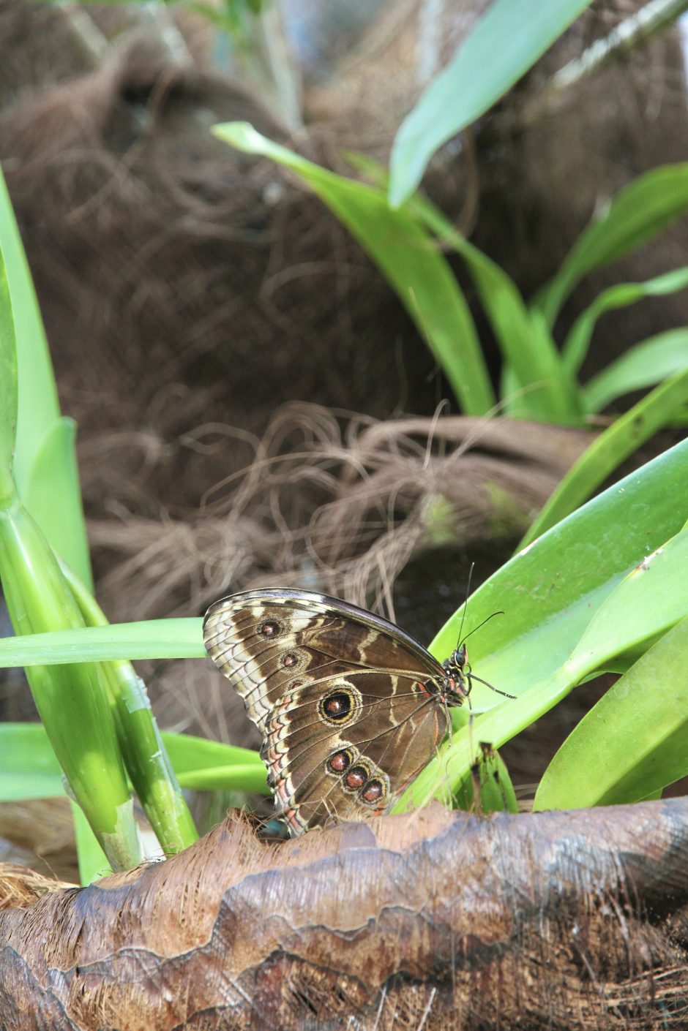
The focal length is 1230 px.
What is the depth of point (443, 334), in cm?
54.8
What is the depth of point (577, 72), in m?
0.598
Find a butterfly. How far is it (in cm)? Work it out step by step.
Position in the image: (333, 698)
Edge pixels: (222, 599), (413, 774)
Apparent size = √((413 - 222)² + (774 - 599)²) = 259 px
Actual size ≈ 7.0 cm
Depth = focal length × actual size / apparent size = 1230 × 7.0 / 259 = 33.2 cm
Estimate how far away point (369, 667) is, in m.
0.337
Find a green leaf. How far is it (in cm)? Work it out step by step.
Position in the image: (396, 264)
Edge pixels: (244, 122), (493, 404)
Apparent size = √((493 - 244)² + (404 - 122)²) = 376 px
Actual size ≈ 16.6 cm
Depth = focal length × actual size / apparent size = 1230 × 16.6 / 376 = 54.3 cm
